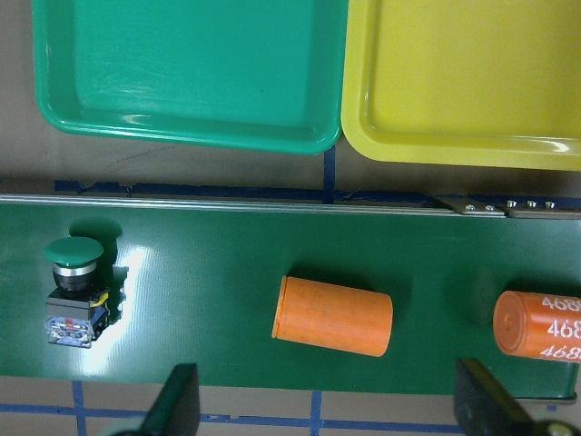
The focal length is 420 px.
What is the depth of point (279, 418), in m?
0.433
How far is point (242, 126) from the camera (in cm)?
35.7
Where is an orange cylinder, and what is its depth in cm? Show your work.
Location: (320, 313)
Endpoints: (277, 306), (390, 327)
Size in the image = √((390 - 277)² + (327 - 306)²) = 115 px
Real size ≈ 8.0 cm
Depth = focal length · real size / size in the image = 420 · 8.0 / 115 = 29.2 cm
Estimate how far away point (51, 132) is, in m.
0.371
